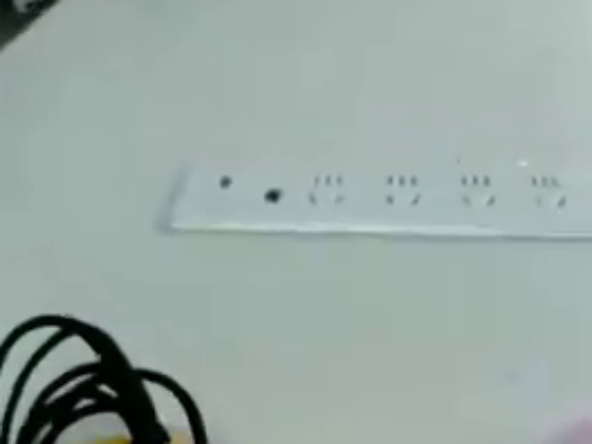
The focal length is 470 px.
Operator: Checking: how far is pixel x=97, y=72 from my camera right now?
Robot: 438 millimetres
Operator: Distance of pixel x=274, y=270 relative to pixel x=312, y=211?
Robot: 41 millimetres
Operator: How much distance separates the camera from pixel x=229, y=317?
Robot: 213 millimetres
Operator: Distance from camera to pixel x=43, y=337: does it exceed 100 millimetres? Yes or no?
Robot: yes
